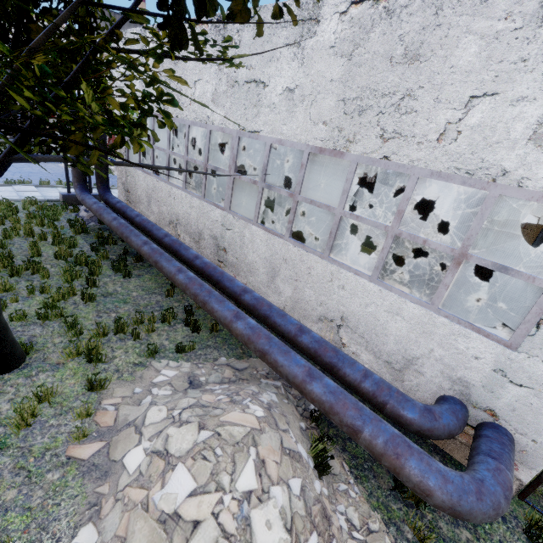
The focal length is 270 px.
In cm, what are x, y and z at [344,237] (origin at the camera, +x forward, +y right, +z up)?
(761, 203, 94)

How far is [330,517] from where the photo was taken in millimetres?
4137

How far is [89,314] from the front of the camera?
734cm

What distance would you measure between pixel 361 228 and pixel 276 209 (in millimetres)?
2944

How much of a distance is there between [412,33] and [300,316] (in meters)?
6.43

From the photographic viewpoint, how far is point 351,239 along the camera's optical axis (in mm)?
7598

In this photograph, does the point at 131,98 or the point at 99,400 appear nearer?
the point at 131,98

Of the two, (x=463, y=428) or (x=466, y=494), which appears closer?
(x=466, y=494)

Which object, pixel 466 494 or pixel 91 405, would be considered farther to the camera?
pixel 91 405

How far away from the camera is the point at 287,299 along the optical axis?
796 centimetres

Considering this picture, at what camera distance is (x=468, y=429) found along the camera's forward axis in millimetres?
5363

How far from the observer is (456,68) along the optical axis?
4449 mm

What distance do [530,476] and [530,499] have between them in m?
0.67

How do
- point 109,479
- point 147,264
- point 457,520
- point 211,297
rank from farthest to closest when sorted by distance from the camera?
point 147,264
point 211,297
point 457,520
point 109,479

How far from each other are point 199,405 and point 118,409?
170 centimetres

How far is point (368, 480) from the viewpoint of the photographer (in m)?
4.91

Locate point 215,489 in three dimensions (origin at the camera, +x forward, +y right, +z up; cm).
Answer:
(357, -73, -286)

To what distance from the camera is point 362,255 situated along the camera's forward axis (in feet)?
24.1

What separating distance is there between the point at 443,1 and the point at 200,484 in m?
8.13

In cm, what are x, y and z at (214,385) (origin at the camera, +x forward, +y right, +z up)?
(602, -127, -253)

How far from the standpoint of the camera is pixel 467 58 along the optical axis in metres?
4.34

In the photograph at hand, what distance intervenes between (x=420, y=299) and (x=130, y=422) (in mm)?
5987

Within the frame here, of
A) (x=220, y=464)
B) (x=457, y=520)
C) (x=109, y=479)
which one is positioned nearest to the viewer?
(x=220, y=464)
